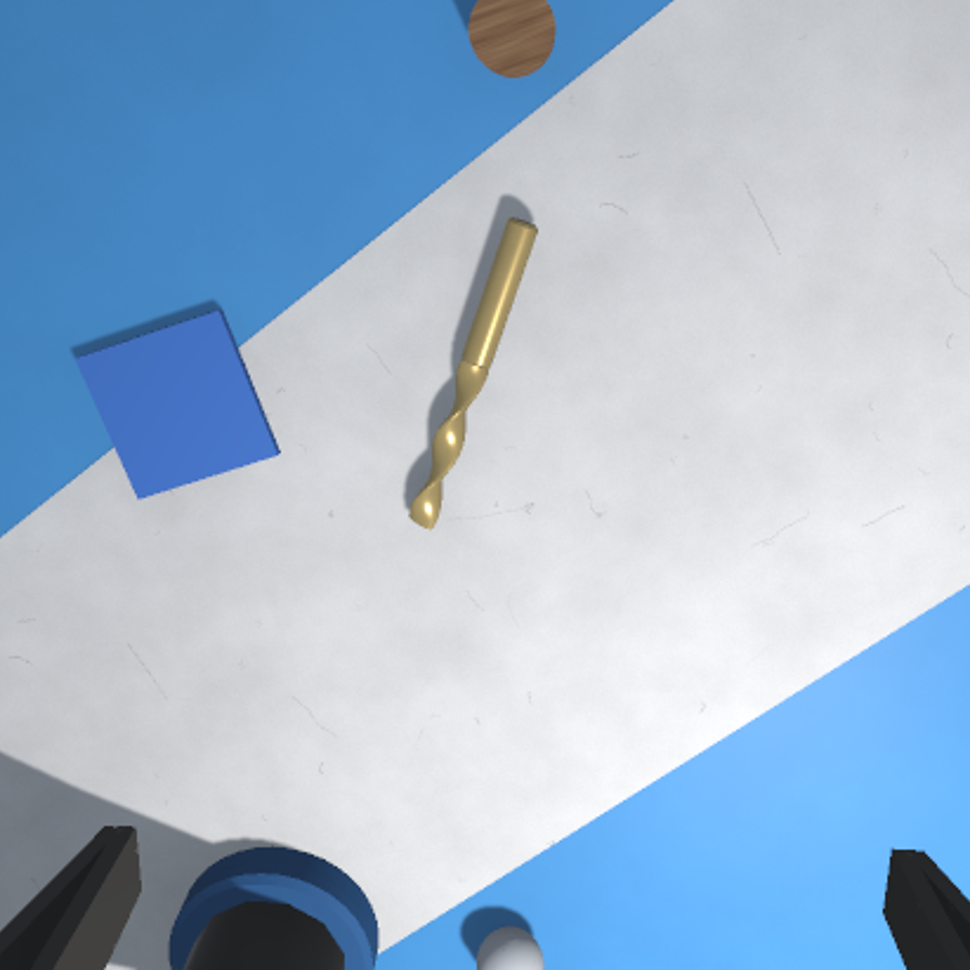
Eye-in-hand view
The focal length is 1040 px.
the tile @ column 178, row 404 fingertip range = 13 inches
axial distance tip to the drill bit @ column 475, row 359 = 11 inches
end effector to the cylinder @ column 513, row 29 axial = 11 inches
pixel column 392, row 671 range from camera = 17 inches
